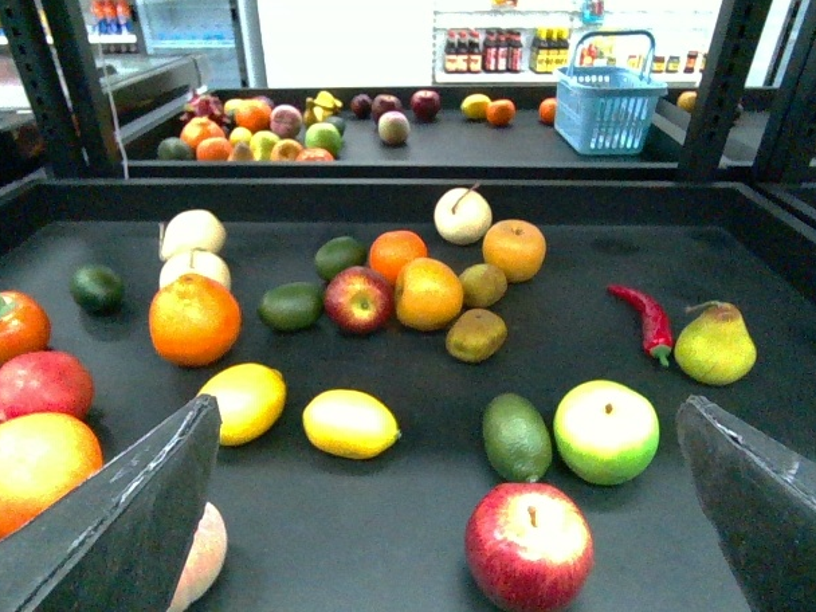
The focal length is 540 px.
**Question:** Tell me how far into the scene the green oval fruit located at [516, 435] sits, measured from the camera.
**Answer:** around 45.2 cm

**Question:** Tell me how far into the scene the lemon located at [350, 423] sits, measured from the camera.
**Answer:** around 47.0 cm

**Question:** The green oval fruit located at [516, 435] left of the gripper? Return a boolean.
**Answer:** false

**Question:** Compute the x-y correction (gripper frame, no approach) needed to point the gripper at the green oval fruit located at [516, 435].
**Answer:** 8.8 cm right, 25.9 cm down

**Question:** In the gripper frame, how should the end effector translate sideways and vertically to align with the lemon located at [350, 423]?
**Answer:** 5.4 cm left, 26.3 cm down

